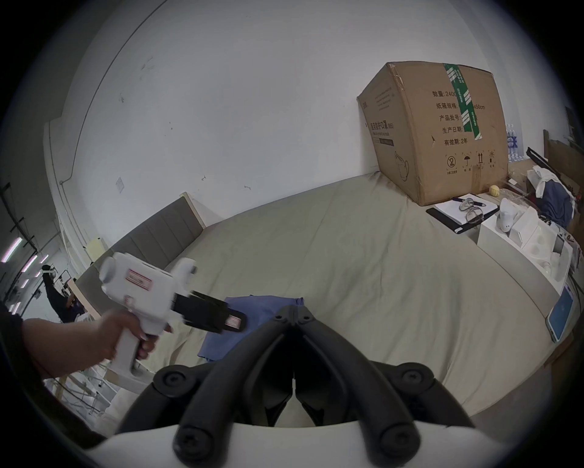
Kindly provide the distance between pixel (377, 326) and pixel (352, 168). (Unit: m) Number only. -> 1.021
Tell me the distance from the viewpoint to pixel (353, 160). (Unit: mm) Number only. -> 1016
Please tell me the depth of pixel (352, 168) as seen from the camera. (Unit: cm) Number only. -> 104.7
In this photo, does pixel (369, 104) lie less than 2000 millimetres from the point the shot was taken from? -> Yes
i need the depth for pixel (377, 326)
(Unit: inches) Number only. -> 10.1
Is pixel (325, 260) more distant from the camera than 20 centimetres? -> Yes
